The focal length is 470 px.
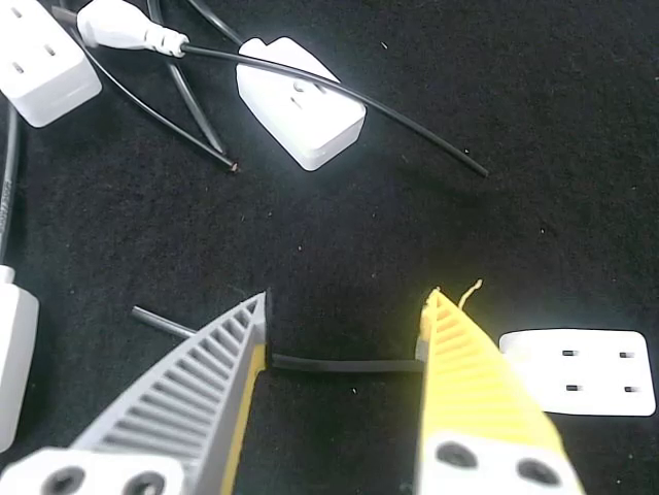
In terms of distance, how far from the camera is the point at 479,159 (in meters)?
0.205

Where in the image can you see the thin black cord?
[344,365]

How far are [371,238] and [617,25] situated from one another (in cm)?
19.0

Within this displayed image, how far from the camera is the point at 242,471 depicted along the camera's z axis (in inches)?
5.99

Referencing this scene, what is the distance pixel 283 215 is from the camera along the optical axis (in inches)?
7.15

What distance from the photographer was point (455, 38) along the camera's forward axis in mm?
226

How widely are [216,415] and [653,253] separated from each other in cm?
20.7

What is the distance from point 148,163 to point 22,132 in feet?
0.151

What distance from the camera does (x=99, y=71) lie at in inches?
7.31

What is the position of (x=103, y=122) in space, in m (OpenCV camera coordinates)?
(-0.083, -0.046, 0.182)

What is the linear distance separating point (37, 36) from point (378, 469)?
0.187 metres

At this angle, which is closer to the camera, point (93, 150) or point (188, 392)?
point (188, 392)

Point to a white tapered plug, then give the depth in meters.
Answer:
(124,26), 0.179 meters

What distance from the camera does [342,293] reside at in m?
0.176

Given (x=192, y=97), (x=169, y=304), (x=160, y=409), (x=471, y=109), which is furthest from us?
(x=471, y=109)

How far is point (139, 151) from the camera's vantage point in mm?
180

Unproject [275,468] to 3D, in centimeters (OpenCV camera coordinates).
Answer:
(-1.4, 7.4, 15.4)

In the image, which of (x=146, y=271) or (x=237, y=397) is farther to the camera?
(x=146, y=271)

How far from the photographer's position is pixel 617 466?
17.2cm
